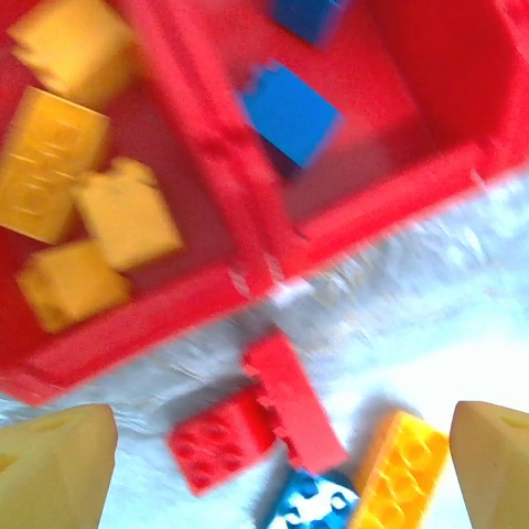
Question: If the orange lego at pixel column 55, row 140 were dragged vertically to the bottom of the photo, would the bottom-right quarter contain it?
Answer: No.

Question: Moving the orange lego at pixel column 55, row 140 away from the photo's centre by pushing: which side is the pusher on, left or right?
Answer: Right.

